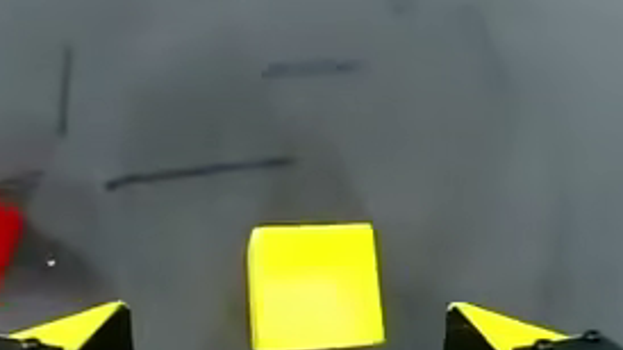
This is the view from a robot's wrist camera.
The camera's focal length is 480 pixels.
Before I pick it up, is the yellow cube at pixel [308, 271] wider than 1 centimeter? yes
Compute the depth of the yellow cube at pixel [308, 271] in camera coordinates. about 11.5 centimeters
